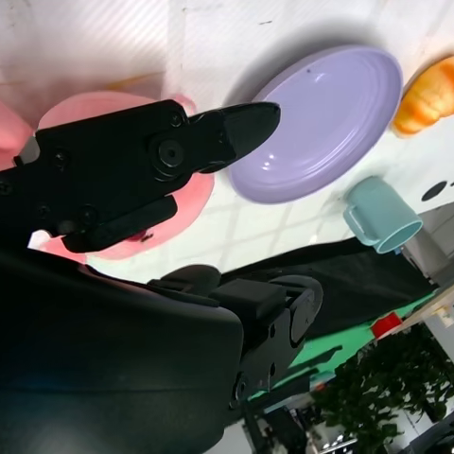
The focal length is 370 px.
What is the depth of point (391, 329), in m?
1.111
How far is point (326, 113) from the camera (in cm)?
38.2
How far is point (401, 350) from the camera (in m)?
4.551
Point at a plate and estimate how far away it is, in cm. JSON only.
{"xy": [339, 96], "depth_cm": 37.1}
